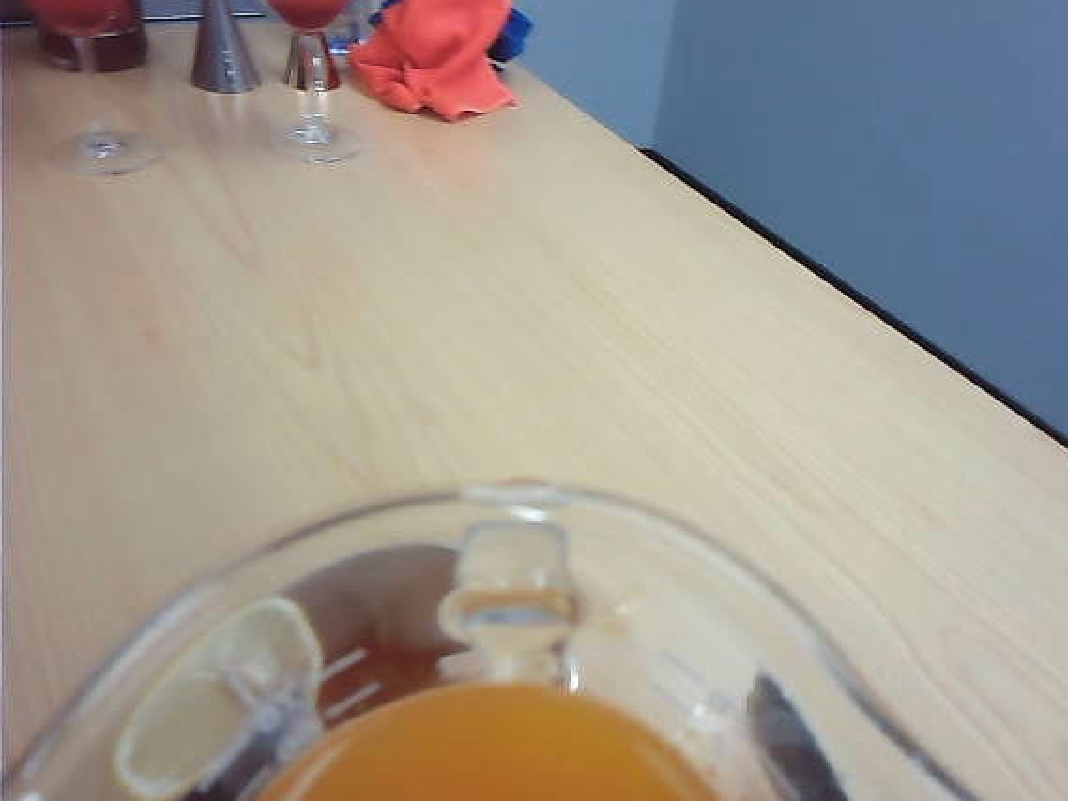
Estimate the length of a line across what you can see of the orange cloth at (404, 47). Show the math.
Actual size ≈ 13.3 cm
Edge pixels: (351, 51), (490, 43)
Size in the image = √((490 − 351)² + (51 − 43)²) = 139 px
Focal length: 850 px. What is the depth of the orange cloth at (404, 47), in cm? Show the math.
Distance from the camera = focal length × actual size / size in the image = 850 × 13.3 / 139 = 81.3 cm
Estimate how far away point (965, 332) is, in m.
1.846
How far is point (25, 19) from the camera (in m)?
0.826
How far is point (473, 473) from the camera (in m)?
0.440
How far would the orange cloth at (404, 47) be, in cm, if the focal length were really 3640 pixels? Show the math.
Distance from the camera = focal length × actual size / size in the image = 3640 × 13.3 / 139 = 348.3 cm
